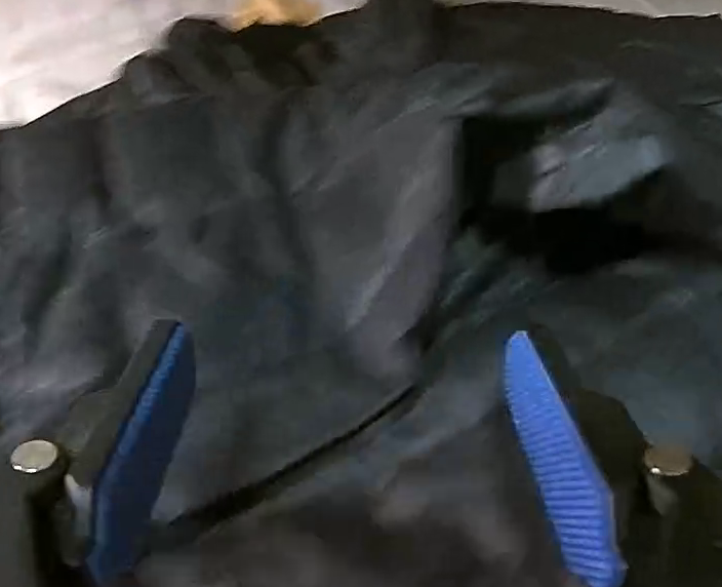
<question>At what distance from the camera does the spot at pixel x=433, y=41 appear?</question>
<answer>Close to 0.341 metres.</answer>
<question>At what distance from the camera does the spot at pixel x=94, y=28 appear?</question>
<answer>Close to 0.405 metres.</answer>
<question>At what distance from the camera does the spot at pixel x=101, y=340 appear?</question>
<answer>Close to 0.191 metres.</answer>
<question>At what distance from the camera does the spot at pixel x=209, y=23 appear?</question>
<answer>Close to 0.332 metres.</answer>
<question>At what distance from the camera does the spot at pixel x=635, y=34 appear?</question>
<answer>Close to 0.364 metres.</answer>
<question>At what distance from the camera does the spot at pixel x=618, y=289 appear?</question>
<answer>Close to 0.200 metres.</answer>
